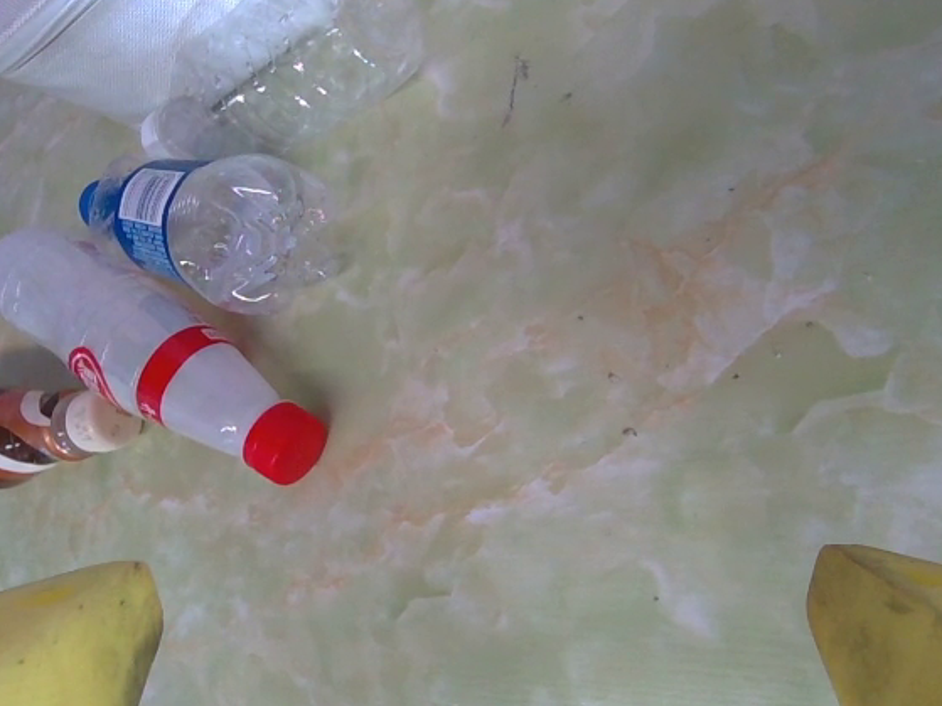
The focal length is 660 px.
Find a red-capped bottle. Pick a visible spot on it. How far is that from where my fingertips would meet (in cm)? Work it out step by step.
Where the fingertips would meet: at (482, 586), depth: about 9.3 cm
Red-capped bottle: at (162, 369), depth: about 27.1 cm
Ahead = object depth - fingertip depth = 27.1 - 9.3 = 17.8 cm
Right of the fingertips: about -12.9 cm
Down from the fingertips: about -2.0 cm
Total distance = sqrt(ahead^2 + right^2 + down^2) = sqrt(17.8^2 + (-12.9)^2 + (-2.0)^2) = 22.1 cm
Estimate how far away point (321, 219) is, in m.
0.271
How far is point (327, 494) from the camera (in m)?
0.272
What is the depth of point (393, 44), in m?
0.273
